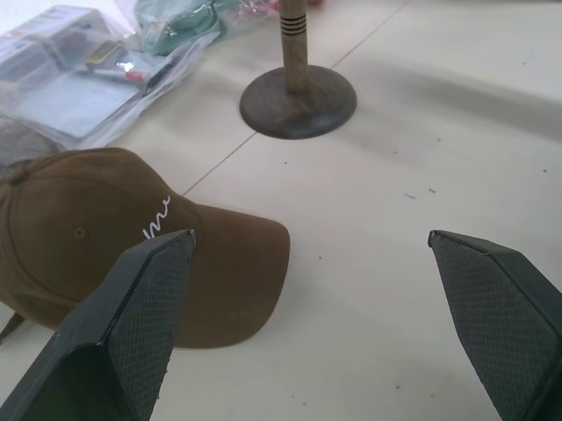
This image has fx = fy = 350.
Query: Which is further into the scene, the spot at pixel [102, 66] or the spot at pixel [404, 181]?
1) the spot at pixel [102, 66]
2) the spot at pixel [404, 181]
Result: 1
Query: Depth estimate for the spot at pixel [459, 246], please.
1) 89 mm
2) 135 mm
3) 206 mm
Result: 1
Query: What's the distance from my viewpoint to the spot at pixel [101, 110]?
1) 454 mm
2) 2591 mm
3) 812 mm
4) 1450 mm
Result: 1
